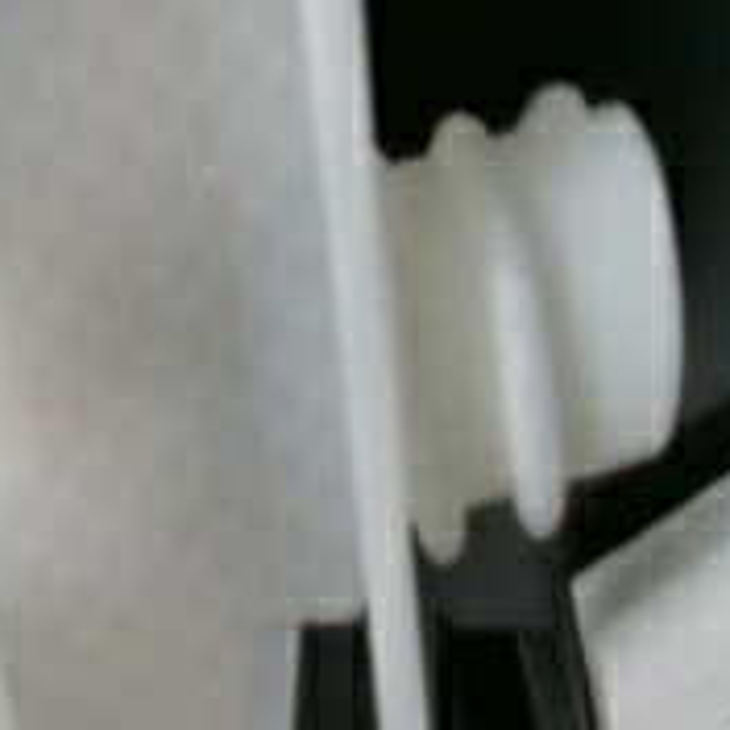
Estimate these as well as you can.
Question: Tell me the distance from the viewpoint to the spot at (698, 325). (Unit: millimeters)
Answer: About 103 millimeters from the camera.

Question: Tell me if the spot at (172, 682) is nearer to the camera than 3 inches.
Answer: No.

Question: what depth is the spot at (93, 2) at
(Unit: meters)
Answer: 0.096 meters from the camera.

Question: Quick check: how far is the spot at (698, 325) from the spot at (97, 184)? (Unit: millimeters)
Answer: That's roughly 94 millimeters.

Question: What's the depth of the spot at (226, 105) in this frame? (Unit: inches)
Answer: Roughly 3.9 inches from the viewpoint.

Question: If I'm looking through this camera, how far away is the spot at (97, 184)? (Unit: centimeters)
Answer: Maybe 10.1 centimeters.

